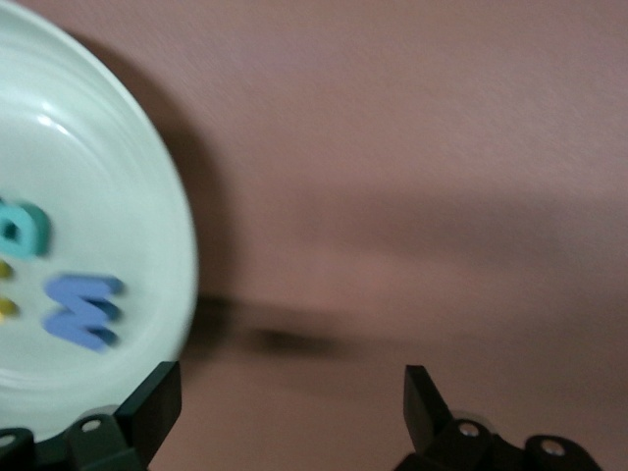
(1) Does the teal letter at (x=23, y=229) lie within pixel columns width / 2 to width?
Solution: No
(2) Answer true or false: in the wrist camera view, the gripper is to the right of the blue M-like letter at (x=82, y=311).
Solution: True
(3) Picture a shutter sliding up over the image from the bottom. Which gets covered first: the teal letter at (x=23, y=229) or the blue M-like letter at (x=82, y=311)?
Solution: The blue M-like letter
